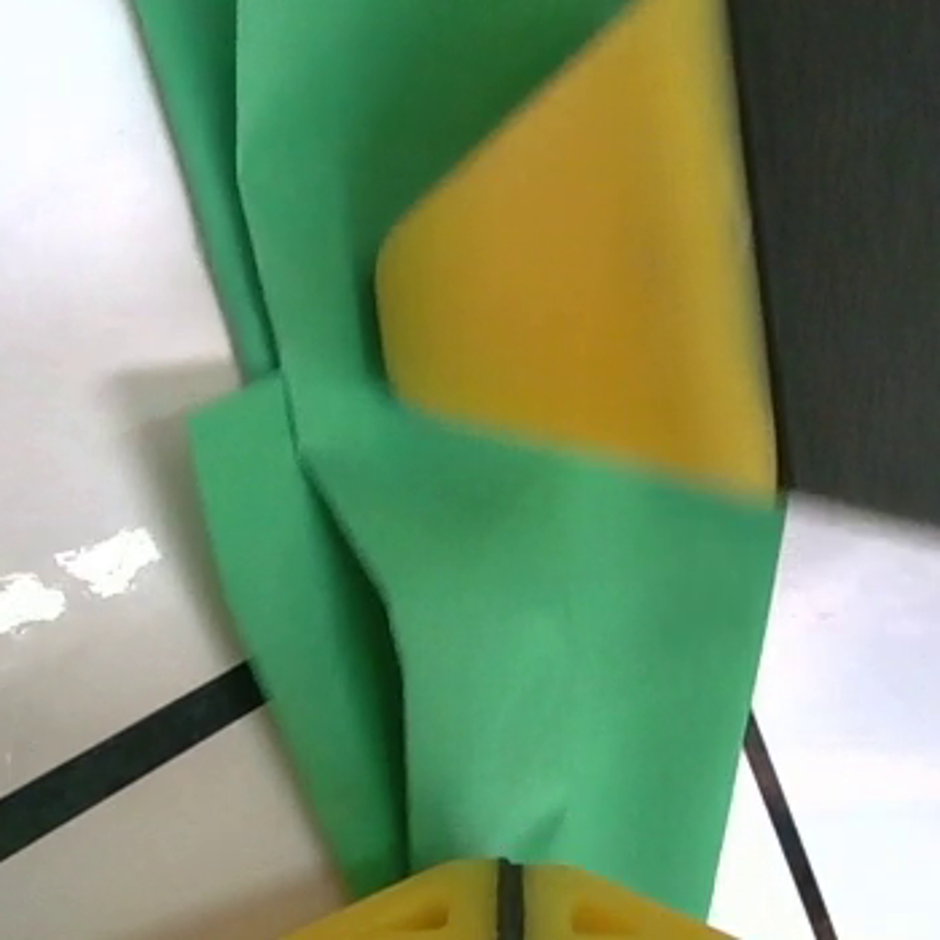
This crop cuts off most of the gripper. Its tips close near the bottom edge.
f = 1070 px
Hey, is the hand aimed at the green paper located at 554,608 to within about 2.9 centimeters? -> Yep
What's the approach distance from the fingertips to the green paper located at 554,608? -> ~2.5 centimeters
